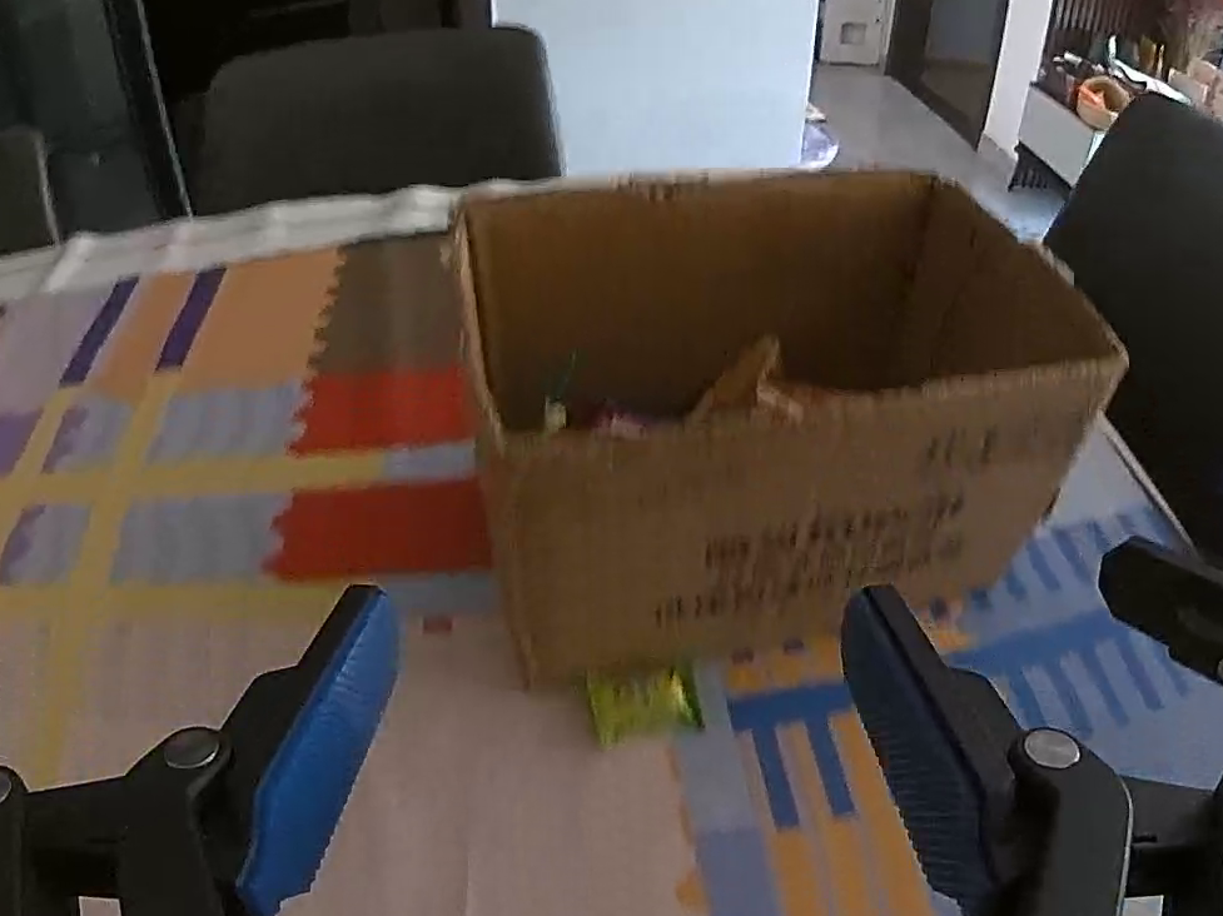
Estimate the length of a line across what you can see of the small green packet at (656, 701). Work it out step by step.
True size: about 4.5 cm
Edges: (588, 715), (698, 693)
Apparent size = sqrt((698 - 588)^2 + (715 - 693)^2) = 112 px
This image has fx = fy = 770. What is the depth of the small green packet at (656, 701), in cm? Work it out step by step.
Distance from the camera = focal length * true size / apparent size = 770 * 4.5 / 112 = 30.9 cm
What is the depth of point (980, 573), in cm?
32.0
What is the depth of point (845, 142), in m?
2.59
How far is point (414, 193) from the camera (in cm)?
64.2
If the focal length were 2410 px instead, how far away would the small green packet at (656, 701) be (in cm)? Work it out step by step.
Distance from the camera = focal length * true size / apparent size = 2410 * 4.5 / 112 = 96.8 cm
